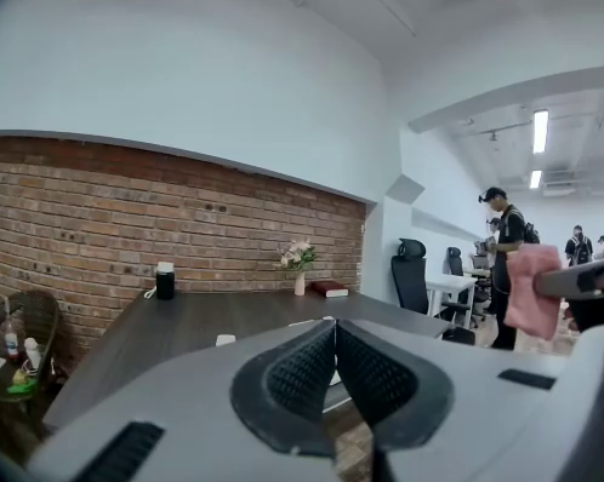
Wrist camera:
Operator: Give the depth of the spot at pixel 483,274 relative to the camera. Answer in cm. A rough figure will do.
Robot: about 266 cm
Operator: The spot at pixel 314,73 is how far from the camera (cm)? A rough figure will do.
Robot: about 100 cm
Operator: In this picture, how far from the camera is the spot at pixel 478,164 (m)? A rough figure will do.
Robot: about 2.69 m
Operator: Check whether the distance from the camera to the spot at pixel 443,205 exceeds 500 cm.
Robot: no
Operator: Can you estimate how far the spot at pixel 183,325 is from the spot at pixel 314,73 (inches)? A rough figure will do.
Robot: about 63 in
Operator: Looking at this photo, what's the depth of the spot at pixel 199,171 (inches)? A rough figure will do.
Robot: about 35 in
